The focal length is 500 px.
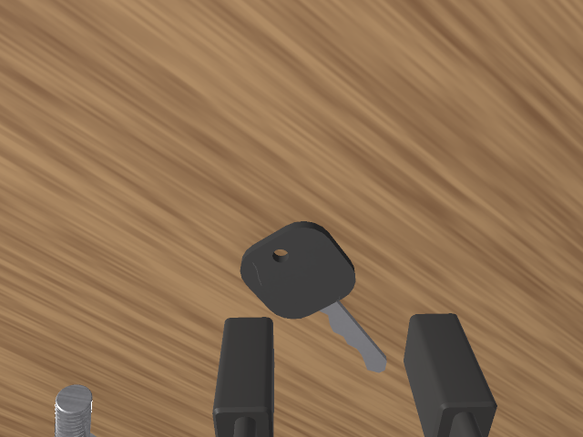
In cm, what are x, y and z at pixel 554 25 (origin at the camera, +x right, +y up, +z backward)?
(5.1, 3.7, -9.7)

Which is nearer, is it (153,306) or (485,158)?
(485,158)

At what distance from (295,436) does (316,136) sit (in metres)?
0.106

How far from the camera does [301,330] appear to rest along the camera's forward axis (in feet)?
0.459

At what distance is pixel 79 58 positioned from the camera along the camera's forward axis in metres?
0.102

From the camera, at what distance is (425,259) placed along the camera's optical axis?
12.7 centimetres

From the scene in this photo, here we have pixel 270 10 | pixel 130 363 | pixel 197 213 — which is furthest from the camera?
pixel 130 363

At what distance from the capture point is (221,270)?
130 millimetres

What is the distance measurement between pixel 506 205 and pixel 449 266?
0.021m

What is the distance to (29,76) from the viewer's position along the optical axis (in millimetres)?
104

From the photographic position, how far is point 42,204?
0.393 ft

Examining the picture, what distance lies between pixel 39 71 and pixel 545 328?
0.140 meters

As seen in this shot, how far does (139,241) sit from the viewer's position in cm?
12.5

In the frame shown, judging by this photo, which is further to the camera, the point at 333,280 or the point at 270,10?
the point at 333,280

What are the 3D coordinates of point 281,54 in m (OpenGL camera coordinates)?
(-0.002, 0.033, -0.100)

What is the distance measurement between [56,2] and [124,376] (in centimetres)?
10.5

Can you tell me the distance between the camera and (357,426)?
16.2cm
